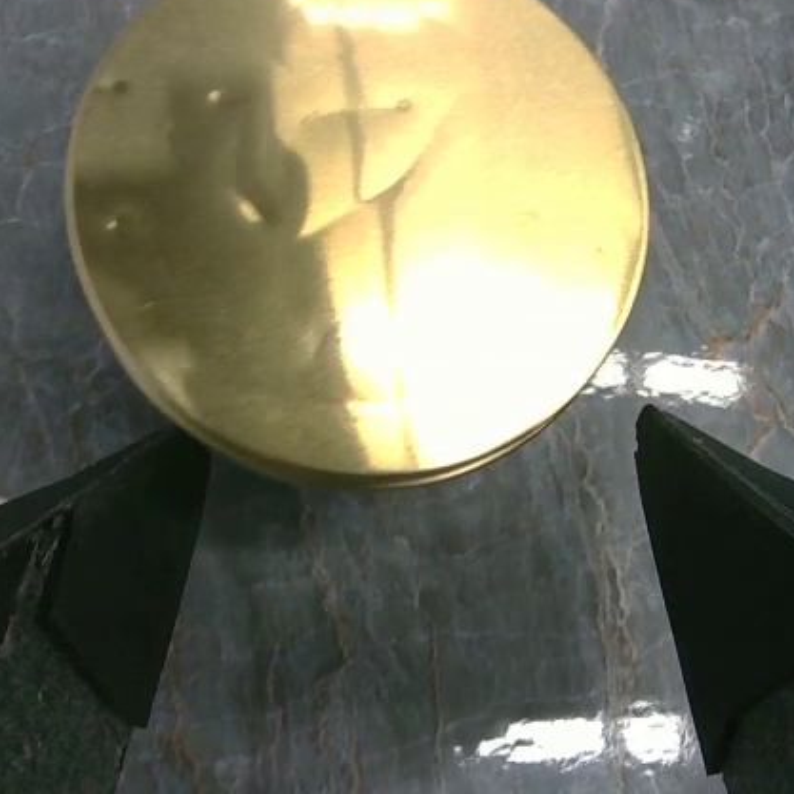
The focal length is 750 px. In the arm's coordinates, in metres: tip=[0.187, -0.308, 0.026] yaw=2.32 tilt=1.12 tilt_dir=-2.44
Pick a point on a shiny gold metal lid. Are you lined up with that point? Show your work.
Shiny gold metal lid: pixel (358, 204)
Spot straight below the gripper: (422, 432)
Offset right in the image ~ -0.013 m
Offset up in the image ~ 0.024 m
Image right, in the arm's axes = (cos(yaw), sin(yaw)) = (cos(2.32), sin(2.32)) = (-0.681, 0.732)
Image up, in the arm's axes = (-sin(yaw), cos(yaw)) = (-0.732, -0.681)
Move = offset right * image right + offset up * image up = -0.013 * (-0.681, 0.732) + 0.024 * (-0.732, -0.681) = (-0.009, -0.026) m
New position = tip + move = (0.187, -0.308) + (-0.009, -0.026) = (0.178, -0.334) m
Distance to move = sqrt((-0.009)**2 + (-0.026)**2) = 0.028 m
Lined up (within 0.02 m)? 0.028 >= 0.02, so no
